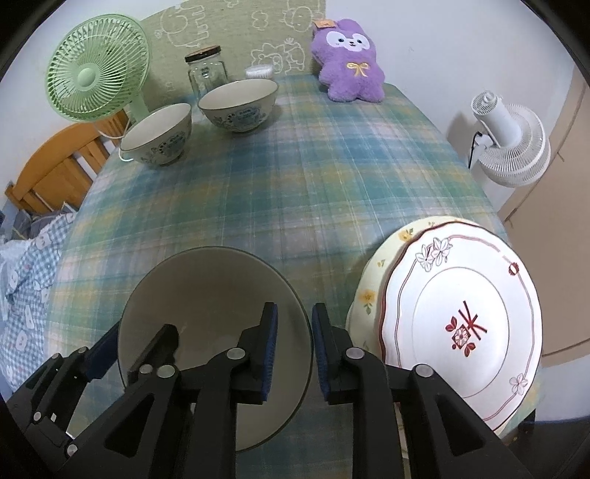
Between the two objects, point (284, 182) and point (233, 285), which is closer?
point (233, 285)

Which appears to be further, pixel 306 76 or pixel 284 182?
pixel 306 76

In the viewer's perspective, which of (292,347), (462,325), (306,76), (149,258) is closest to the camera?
(292,347)

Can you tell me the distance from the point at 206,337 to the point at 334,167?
237 millimetres

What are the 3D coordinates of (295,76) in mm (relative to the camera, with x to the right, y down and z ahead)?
(6, -420, 422)

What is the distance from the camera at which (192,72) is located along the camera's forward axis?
292mm

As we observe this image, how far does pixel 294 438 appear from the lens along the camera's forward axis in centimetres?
13.7

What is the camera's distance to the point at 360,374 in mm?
66

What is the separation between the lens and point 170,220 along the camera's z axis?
0.811 feet

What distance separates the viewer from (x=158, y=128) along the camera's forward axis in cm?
29.4

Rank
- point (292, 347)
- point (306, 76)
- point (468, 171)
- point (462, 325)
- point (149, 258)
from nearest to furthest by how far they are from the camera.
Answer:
point (292, 347) < point (462, 325) < point (149, 258) < point (468, 171) < point (306, 76)

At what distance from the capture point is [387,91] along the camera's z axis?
39.8 centimetres

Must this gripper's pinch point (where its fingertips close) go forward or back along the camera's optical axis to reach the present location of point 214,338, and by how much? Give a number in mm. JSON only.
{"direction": "forward", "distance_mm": 24}

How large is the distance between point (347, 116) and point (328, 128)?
0.06 metres

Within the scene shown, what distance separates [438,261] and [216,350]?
0.19 metres

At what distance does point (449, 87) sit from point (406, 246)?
661mm

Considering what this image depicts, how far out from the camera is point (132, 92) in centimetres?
24.3

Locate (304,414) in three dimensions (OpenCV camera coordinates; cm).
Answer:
(0.9, 12.9, 14.7)

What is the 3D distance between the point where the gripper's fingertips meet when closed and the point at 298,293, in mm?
67

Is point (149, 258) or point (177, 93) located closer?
point (149, 258)

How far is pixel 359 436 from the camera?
43 mm

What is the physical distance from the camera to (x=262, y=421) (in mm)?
101

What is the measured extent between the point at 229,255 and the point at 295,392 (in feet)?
0.29

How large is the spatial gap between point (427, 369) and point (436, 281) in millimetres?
119

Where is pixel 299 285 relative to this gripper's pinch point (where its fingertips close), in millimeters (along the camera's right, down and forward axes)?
(4, -7, 70)

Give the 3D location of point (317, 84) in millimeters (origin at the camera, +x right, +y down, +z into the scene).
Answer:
(54, -382, 413)

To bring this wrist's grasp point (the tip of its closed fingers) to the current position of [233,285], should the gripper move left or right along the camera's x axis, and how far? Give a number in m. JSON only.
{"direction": "left", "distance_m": 0.041}
